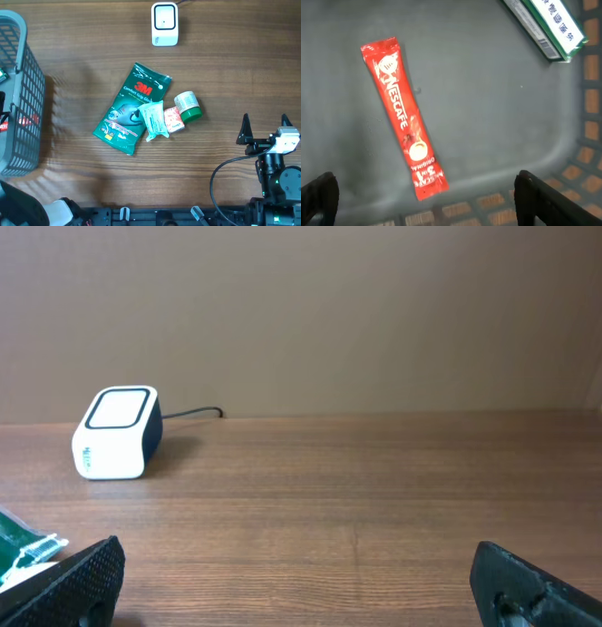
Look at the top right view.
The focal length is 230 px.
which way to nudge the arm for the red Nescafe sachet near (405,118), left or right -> I'm going with left.
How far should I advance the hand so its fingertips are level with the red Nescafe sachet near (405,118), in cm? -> Roughly 11.3 cm ahead of the tips.
